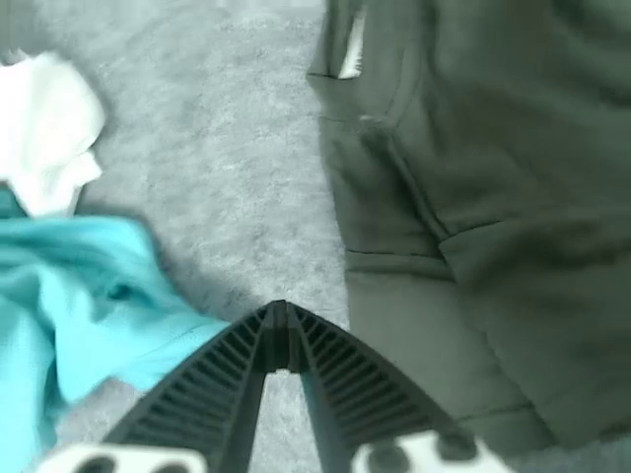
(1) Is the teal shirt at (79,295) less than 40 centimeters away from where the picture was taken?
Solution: yes
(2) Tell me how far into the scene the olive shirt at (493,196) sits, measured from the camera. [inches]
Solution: I'd say 7.3 inches.
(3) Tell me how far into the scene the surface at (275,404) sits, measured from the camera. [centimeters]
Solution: It's about 19.7 centimeters away.
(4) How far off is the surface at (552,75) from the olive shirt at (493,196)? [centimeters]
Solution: My estimate is 5.4 centimeters.
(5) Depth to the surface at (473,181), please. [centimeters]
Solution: Approximately 18.7 centimeters.
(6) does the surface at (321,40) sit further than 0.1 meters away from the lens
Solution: yes
